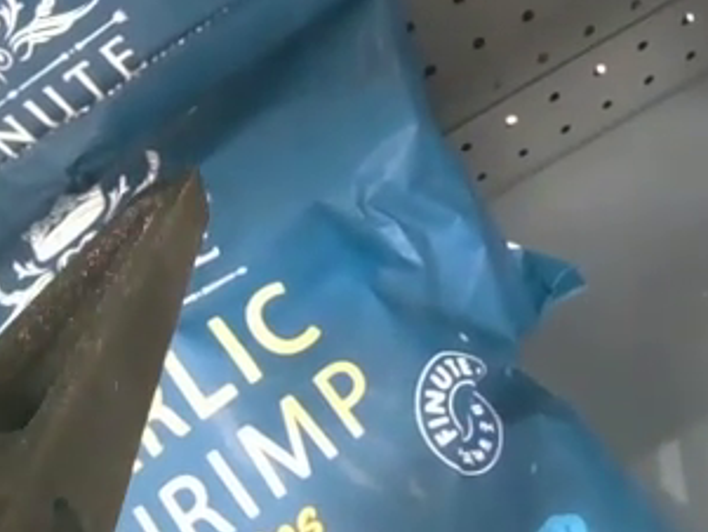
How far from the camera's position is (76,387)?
0.083 meters

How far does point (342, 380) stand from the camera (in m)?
0.172

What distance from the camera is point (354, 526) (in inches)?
6.49

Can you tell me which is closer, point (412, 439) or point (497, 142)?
point (412, 439)

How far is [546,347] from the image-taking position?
0.310 meters

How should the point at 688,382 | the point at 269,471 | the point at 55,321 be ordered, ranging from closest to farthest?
the point at 55,321
the point at 269,471
the point at 688,382

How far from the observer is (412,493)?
16.8 cm

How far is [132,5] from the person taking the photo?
19.1 cm

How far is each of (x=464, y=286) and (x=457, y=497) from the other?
0.193 feet

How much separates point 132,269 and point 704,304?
0.854 ft

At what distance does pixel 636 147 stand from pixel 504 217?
0.069 meters

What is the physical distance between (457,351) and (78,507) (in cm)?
11.7

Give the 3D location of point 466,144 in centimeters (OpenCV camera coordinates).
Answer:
(5.1, -5.3, 33.4)

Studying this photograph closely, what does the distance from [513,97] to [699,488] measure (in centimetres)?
17.2

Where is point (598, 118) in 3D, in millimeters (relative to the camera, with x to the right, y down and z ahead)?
(113, -68, 341)

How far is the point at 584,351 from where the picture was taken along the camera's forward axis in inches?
11.94

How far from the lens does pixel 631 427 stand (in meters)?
0.285

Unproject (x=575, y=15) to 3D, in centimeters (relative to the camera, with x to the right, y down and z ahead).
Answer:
(9.2, -10.4, 30.7)

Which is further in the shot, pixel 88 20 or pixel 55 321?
pixel 88 20

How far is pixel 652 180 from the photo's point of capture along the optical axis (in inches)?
12.97

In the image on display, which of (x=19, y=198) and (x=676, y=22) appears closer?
(x=19, y=198)

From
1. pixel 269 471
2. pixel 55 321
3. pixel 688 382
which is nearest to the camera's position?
pixel 55 321

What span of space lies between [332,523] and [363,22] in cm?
12.0
